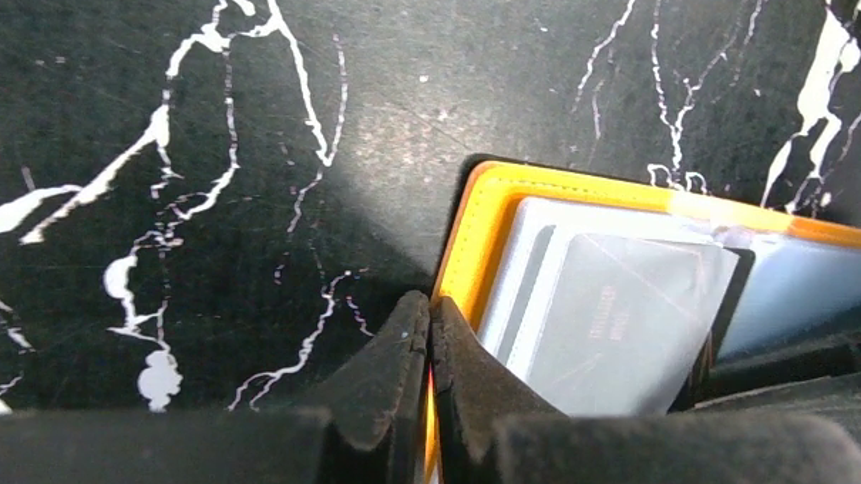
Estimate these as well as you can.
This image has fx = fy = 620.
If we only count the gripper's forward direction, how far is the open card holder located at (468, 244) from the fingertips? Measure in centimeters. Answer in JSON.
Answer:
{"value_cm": 0.8}
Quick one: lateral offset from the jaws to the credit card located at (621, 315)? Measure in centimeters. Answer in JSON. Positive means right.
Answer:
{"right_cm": 5.0}
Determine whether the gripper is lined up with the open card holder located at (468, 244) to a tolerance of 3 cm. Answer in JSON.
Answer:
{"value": true}
